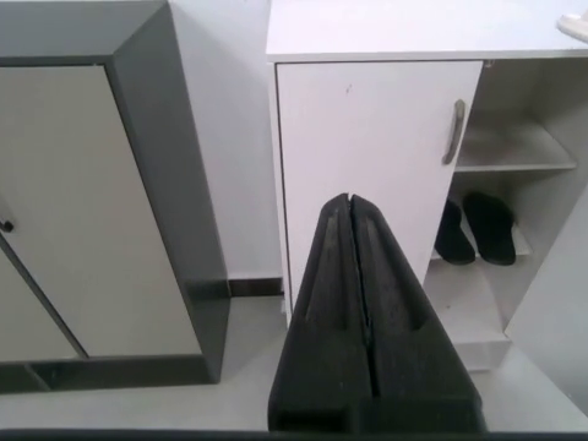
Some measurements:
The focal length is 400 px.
**Question:** What's farther from the viewpoint: point (529, 63) or point (461, 208)? Reply in plain English.
**Answer:** In terms of distance to the camera, between point (529, 63) and point (461, 208) the larger belongs to point (461, 208).

**Question:** Say the depth of point (288, 85). [cm] Round it. Reply in plain English.
**Answer:** The range from the camera to point (288, 85) is 52 cm.

**Question:** Where along the depth axis is point (452, 96), counting from the camera in cm? Round it. Reply in plain English.
**Answer:** The depth of point (452, 96) is 53 cm.

**Question:** depth of point (584, 211)
[cm] Round it. Reply in plain English.
**Answer:** Along the camera's viewing axis, point (584, 211) is 68 cm out.

**Question:** Let me know whether point (275, 238) is farther from the camera than 50 cm. Reply YES or NO.
**Answer:** YES

**Question:** Not the pixel distance, the real one: how far is point (101, 112) from point (529, 63) in cm? Round it. Reply in plain English.
**Answer:** Going straight from point (101, 112) to point (529, 63) covers 80 cm.

